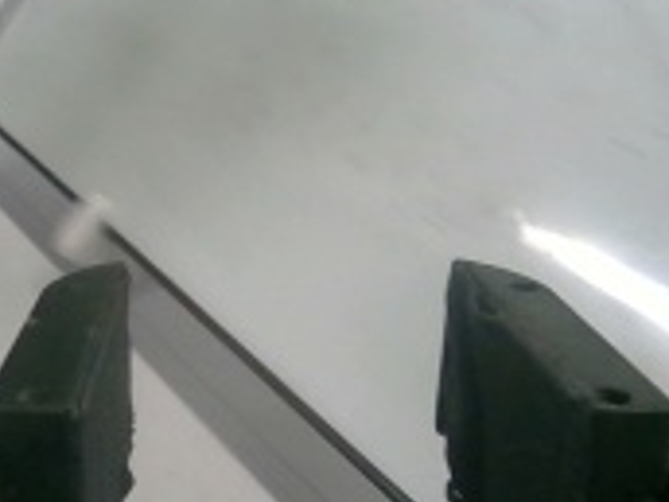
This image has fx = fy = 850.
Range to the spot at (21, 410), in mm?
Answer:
67 mm
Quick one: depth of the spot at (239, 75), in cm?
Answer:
25 cm
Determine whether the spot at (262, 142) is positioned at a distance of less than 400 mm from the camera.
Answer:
yep
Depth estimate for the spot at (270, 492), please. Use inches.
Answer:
9 in
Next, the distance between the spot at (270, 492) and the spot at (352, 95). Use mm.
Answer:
105 mm
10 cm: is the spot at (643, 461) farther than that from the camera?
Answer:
nope
